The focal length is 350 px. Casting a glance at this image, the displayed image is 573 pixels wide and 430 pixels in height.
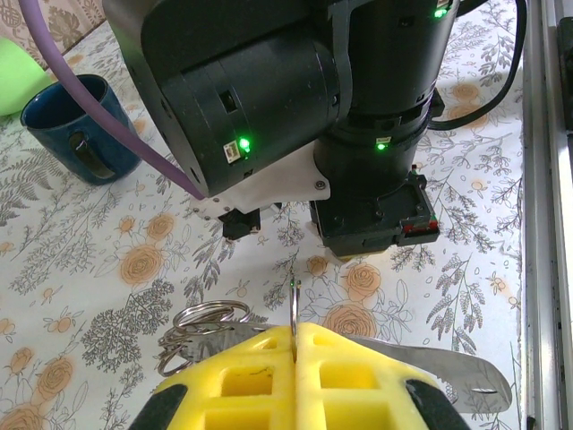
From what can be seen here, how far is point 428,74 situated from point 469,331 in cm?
18.5

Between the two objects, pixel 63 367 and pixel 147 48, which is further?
pixel 63 367

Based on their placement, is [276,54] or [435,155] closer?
[276,54]

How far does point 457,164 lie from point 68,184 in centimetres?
42.2

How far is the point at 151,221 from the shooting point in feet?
1.14

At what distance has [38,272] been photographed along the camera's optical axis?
331 mm

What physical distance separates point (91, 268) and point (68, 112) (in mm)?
181

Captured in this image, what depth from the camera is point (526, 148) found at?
12.95 inches

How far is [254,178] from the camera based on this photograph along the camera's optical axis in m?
0.20

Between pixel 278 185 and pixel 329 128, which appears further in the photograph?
pixel 278 185

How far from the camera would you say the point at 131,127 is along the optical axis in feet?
1.27

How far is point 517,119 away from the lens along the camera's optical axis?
0.35 meters

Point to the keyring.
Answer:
(294,300)

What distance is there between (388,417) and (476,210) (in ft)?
0.93

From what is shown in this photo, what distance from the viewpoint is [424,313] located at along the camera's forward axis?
0.834ft

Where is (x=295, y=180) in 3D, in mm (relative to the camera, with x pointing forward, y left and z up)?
(197, -4, 20)

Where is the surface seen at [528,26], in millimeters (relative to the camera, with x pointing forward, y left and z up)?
(442, -306, 242)

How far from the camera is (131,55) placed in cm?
10.1
